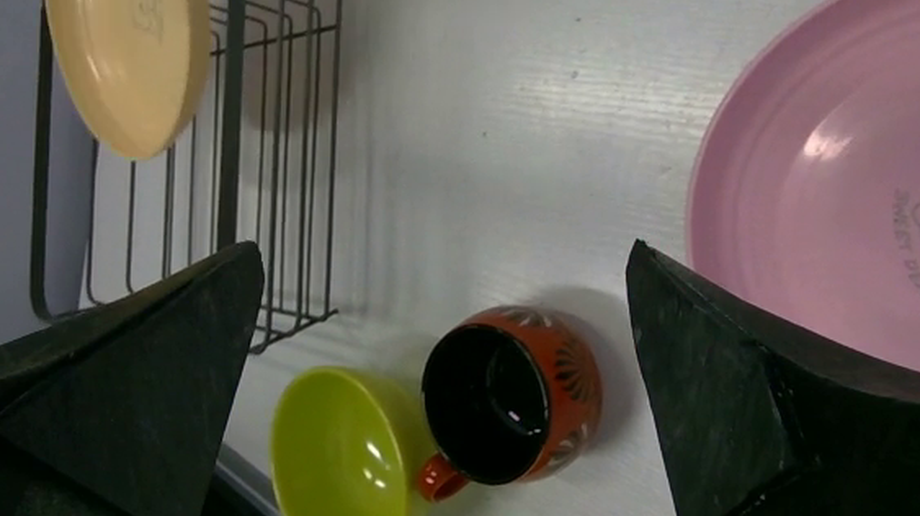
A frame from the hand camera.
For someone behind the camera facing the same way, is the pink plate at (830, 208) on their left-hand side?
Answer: No
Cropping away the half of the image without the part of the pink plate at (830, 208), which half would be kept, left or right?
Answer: Right
